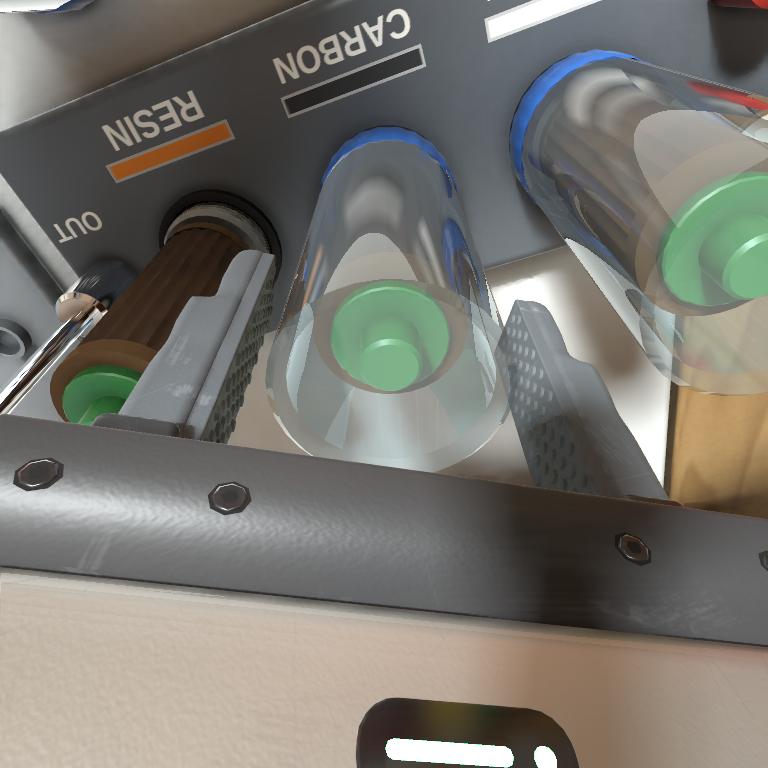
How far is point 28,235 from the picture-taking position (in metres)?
0.278

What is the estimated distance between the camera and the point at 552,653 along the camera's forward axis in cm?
5.1

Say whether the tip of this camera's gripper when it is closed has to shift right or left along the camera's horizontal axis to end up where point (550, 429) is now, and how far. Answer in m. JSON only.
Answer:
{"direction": "right", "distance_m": 0.034}

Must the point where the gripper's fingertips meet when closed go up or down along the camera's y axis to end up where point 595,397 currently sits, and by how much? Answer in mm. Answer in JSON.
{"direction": "down", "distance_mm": 26}

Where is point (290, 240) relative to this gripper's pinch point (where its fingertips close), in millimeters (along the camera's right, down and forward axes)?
(-48, -47, 98)

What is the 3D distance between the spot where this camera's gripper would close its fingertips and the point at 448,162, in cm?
11.0

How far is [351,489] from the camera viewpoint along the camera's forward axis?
64mm

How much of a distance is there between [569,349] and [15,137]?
1.002 feet

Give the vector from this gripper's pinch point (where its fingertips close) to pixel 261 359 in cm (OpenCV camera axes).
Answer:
(-8.0, 0.7, 17.7)

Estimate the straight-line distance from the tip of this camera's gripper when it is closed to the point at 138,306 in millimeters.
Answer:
82

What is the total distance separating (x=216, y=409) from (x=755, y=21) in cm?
24.6

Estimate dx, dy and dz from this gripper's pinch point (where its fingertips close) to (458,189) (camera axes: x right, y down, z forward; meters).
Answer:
(0.032, -0.066, 0.083)

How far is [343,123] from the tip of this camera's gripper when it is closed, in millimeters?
111

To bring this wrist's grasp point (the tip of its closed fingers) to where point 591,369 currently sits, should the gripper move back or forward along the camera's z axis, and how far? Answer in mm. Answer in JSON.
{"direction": "back", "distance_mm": 27}

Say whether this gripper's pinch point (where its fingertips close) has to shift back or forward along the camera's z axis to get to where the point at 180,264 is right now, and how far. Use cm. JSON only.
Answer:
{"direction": "forward", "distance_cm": 3.9}

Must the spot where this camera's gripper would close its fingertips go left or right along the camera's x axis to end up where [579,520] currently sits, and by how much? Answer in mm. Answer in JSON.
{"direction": "right", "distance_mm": 23}

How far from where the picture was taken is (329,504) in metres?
0.061

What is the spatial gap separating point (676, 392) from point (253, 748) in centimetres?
37.2

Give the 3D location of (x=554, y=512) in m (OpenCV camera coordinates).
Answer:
(0.022, 0.017, 0.068)

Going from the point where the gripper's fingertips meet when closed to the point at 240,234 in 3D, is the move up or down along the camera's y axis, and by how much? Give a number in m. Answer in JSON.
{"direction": "up", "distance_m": 0.044}
